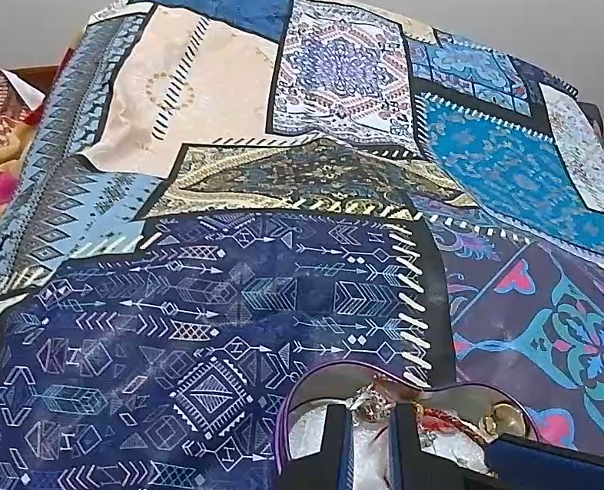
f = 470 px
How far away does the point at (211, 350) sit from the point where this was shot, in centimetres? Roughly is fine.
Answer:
19 cm
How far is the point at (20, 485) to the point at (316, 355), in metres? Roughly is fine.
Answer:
0.14 m
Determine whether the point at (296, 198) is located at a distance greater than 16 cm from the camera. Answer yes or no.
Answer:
Yes
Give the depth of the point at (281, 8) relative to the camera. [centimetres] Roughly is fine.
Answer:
59 cm
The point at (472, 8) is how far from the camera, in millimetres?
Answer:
1226 mm
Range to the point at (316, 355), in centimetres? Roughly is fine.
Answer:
20 cm
